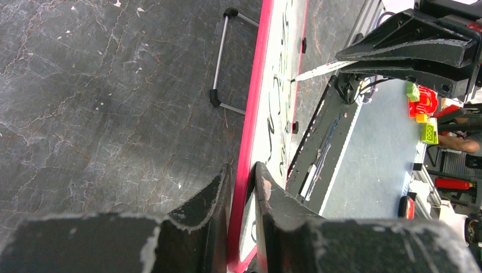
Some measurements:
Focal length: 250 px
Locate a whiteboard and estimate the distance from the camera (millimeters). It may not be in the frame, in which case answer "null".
column 251, row 131, 123 mm
